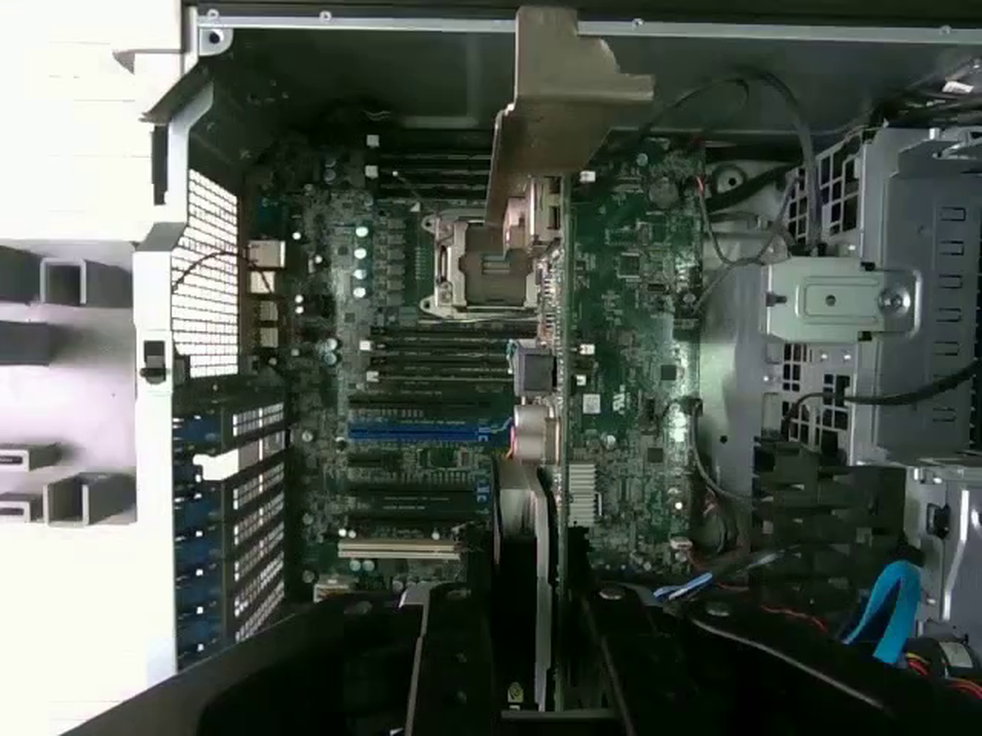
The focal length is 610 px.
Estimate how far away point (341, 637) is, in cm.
9.3
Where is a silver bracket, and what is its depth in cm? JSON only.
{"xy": [823, 299], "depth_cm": 33.8}
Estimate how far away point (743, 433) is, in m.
0.433
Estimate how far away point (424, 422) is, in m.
0.417
